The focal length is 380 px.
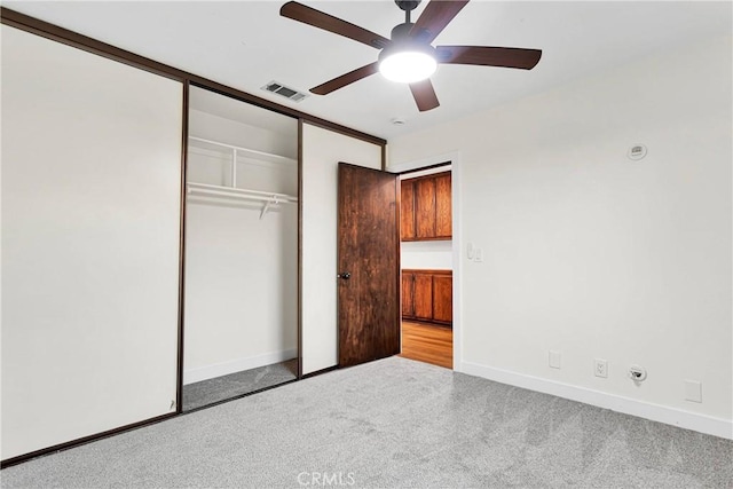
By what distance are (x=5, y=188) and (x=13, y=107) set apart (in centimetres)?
44

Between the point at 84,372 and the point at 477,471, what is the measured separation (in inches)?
89.3

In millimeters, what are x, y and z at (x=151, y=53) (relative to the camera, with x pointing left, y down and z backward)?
(1393, -1241, -2490)

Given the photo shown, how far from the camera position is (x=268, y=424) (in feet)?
8.09

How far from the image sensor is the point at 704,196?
7.72 ft

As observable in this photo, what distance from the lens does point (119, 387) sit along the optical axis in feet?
7.83

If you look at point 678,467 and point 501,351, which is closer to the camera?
point 678,467

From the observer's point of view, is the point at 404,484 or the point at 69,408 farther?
the point at 69,408

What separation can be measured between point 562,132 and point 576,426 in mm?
2110

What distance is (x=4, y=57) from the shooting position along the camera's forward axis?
6.74ft

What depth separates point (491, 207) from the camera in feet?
11.2

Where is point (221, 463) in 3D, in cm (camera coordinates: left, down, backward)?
(76, 115, -201)

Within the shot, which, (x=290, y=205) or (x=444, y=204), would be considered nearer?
(x=290, y=205)

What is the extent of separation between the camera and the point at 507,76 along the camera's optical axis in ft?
9.21

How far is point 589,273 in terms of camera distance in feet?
9.27

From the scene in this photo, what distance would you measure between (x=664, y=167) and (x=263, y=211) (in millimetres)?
3209

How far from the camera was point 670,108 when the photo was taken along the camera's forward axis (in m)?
2.50

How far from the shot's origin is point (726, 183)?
7.51ft

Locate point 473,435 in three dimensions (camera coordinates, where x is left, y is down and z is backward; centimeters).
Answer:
(-64, 115, -230)

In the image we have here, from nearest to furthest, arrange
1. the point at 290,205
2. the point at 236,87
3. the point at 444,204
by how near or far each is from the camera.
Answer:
the point at 236,87 < the point at 290,205 < the point at 444,204

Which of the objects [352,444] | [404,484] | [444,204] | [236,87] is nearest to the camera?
[404,484]

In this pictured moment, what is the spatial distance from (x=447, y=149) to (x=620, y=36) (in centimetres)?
167

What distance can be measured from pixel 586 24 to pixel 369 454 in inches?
106
